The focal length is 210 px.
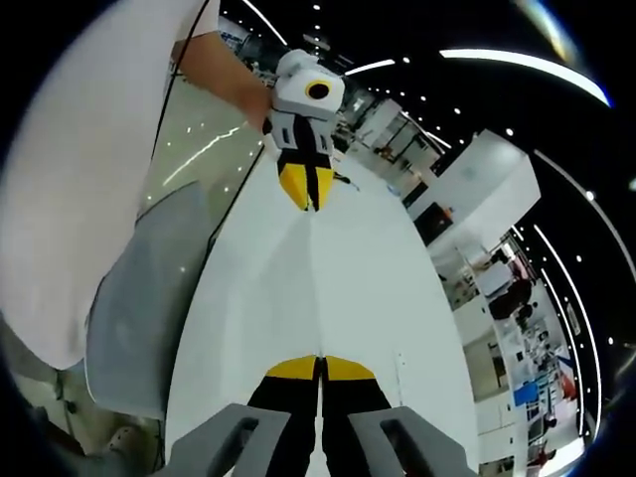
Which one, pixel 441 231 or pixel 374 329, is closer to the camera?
pixel 374 329

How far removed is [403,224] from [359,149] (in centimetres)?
501.3

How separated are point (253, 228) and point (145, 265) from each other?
1.164 ft

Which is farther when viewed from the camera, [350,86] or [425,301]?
[350,86]

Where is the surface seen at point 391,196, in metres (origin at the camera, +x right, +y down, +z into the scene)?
(0.600, -0.489, 1.631)

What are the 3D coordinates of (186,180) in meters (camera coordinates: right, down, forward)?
(-1.390, -0.784, 1.784)

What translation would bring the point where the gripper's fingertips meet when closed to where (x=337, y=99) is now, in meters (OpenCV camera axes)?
(0.010, -0.236, 0.068)

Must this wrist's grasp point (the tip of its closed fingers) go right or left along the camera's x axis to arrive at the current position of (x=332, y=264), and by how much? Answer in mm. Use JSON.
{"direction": "right", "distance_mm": 31}

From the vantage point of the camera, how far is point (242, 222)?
0.564m

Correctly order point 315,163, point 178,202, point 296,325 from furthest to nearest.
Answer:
point 296,325 → point 178,202 → point 315,163

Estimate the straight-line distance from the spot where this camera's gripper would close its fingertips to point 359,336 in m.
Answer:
0.461

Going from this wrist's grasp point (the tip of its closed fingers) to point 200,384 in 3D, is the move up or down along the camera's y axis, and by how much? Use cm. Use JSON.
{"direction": "down", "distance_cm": 17.0}

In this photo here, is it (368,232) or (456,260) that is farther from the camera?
(456,260)

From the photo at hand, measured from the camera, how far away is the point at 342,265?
0.693 m

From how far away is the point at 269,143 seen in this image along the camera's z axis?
0.209 m

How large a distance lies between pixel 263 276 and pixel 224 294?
0.375ft

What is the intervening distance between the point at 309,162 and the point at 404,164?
6685 mm

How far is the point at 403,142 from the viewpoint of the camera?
545.5cm

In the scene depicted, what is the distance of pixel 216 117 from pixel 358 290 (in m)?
3.847

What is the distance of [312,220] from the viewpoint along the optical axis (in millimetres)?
761

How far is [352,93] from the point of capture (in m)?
4.813

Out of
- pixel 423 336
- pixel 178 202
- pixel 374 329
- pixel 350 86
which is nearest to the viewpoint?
pixel 178 202

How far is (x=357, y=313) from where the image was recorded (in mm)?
594

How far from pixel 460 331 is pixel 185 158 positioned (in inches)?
151.78

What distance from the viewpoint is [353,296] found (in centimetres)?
63.1

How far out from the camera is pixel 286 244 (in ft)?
1.995

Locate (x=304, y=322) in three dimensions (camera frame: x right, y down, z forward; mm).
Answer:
(-34, 160, 481)
